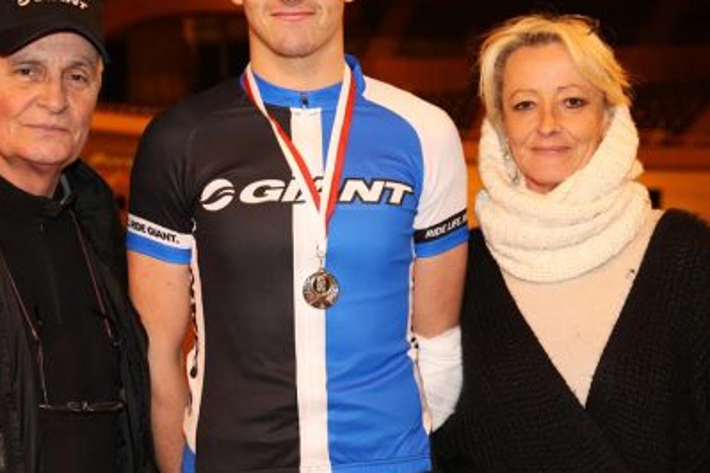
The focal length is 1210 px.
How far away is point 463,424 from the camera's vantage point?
289 cm

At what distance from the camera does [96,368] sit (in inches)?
106

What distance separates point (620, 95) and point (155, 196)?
1108mm

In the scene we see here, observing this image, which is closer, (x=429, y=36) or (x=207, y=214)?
(x=207, y=214)

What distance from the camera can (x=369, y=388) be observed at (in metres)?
2.66

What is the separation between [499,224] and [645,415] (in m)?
0.54

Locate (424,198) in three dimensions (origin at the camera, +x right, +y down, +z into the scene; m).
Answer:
(0.16, -0.09, 2.80)

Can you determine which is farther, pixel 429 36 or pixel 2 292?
pixel 429 36

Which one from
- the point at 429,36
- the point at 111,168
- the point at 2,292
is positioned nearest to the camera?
the point at 2,292

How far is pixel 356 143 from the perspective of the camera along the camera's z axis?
2.71 metres

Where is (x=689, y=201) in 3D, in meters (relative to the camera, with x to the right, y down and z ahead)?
(6.16, -0.64, 22.69)

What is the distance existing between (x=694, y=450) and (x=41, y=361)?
1.47 m

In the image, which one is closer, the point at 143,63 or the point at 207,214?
the point at 207,214

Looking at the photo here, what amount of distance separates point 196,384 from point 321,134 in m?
0.63

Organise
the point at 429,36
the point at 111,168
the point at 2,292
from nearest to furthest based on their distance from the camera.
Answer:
the point at 2,292 → the point at 111,168 → the point at 429,36

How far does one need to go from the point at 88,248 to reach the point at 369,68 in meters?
26.1

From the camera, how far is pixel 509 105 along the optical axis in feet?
9.65

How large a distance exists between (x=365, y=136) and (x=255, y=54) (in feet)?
1.06

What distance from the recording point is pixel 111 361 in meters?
2.74

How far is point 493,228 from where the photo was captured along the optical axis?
289 cm

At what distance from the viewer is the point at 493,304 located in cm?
291

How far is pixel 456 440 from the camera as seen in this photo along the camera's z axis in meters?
2.91

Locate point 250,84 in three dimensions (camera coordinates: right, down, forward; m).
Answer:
(-0.24, -0.35, 2.78)
